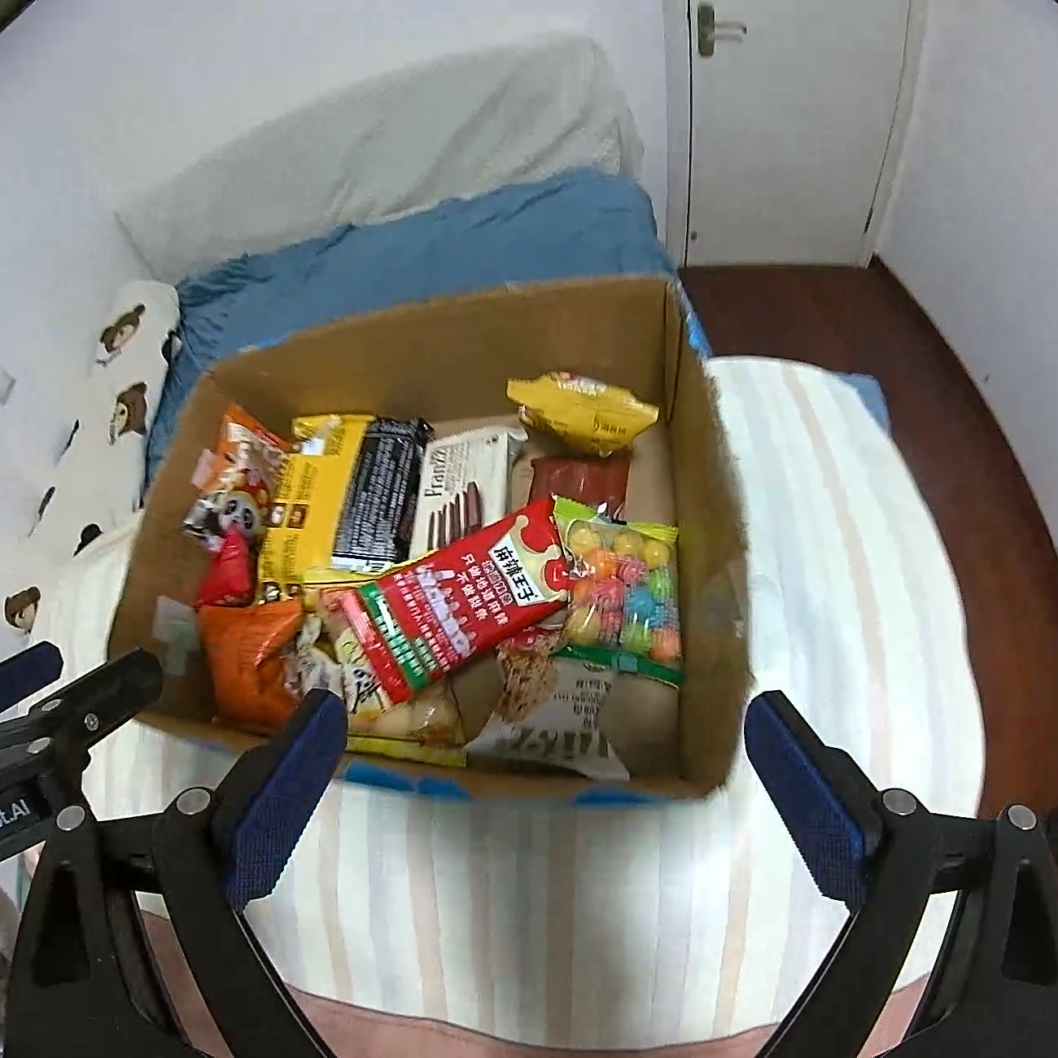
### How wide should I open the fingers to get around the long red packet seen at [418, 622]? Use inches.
2.2 in

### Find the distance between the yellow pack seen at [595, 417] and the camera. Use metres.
0.267 m

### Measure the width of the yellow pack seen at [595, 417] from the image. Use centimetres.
3.9 cm

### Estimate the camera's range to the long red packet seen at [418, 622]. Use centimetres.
24.4 cm

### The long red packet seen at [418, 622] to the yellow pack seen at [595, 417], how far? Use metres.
0.143 m

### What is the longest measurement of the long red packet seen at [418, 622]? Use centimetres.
11.6 cm

